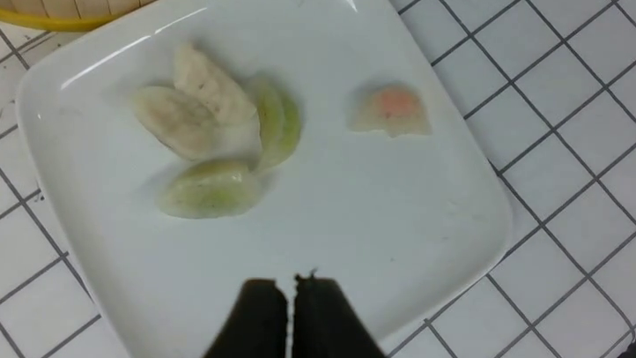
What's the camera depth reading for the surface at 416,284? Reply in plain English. The distance from the camera to the surface at 416,284 comes out to 0.466 m.
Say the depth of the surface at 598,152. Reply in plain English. Measured from the camera, the surface at 598,152 is 0.513 m away.
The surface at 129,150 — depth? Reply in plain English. The range from the camera to the surface at 129,150 is 0.452 m.
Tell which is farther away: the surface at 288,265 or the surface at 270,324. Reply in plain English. Between the surface at 288,265 and the surface at 270,324, the more distant from the lens is the surface at 288,265.
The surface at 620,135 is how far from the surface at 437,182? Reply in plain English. A string stretched from the surface at 437,182 to the surface at 620,135 would measure 0.129 m.
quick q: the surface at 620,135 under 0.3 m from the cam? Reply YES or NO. NO
